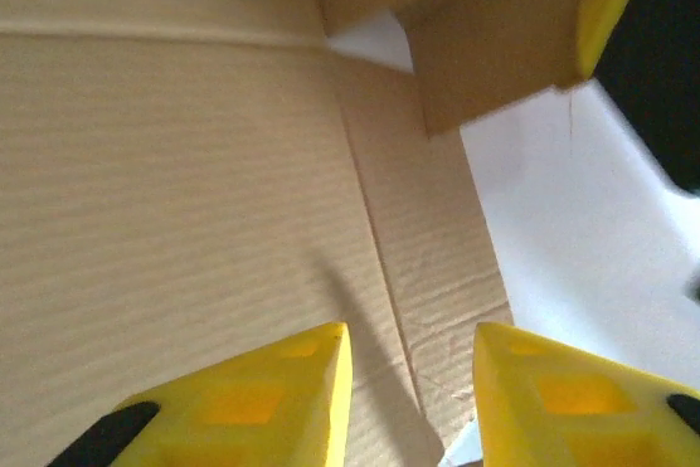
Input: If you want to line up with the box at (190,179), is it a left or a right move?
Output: left
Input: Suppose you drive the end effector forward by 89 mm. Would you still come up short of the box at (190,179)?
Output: Nope.
